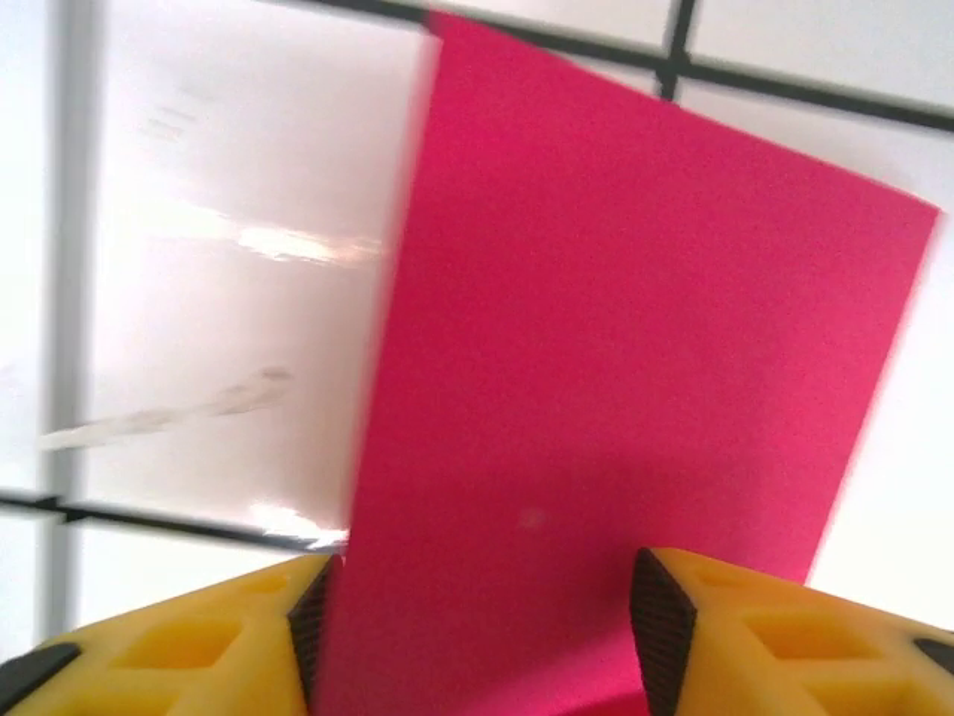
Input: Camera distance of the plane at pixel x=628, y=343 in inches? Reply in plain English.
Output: Depth: 4.0 inches.
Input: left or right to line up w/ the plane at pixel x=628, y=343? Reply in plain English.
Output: Right, no doubt.
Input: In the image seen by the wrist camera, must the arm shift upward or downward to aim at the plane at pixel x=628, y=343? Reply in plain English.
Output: Go up to aim at the plane at pixel x=628, y=343.
